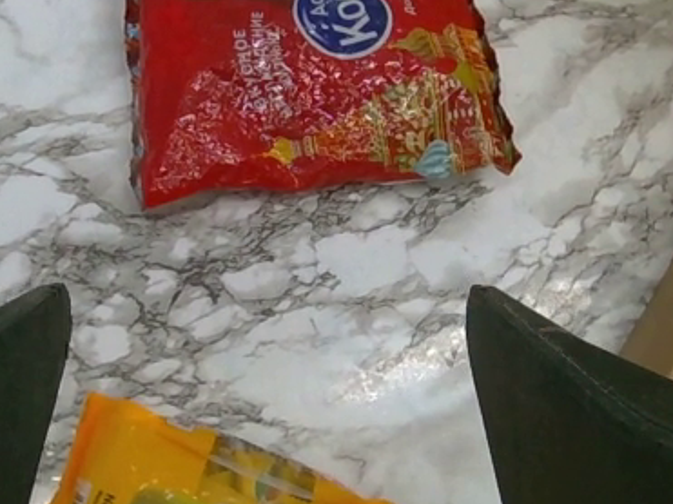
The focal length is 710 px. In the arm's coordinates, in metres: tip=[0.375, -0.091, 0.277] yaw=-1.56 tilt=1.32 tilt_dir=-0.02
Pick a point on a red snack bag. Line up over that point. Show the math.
Red snack bag: pixel (309, 51)
Where the gripper would land: (226, 440)
Gap right in the picture ≈ 0.041 m
Gap up in the picture ≈ 0.225 m
Picture right, in the arm's axes = (cos(yaw), sin(yaw)) = (cos(-1.56), sin(-1.56)) = (0.011, -1.000)
Picture up, in the arm's axes = (-sin(yaw), cos(yaw)) = (1.000, 0.011)
Move = gap right × picture right + gap up × picture up = 0.041 × (0.011, -1.000) + 0.225 × (1.000, 0.011) = (0.225, -0.039) m
Target = tip + move = (0.375, -0.091) + (0.225, -0.039) = (0.600, -0.130) m
Length of the move = √(0.225² + (-0.039)²) = 0.228 m
Lined up before moving (within 0.02 m)? 0.228 ≥ 0.02, so no
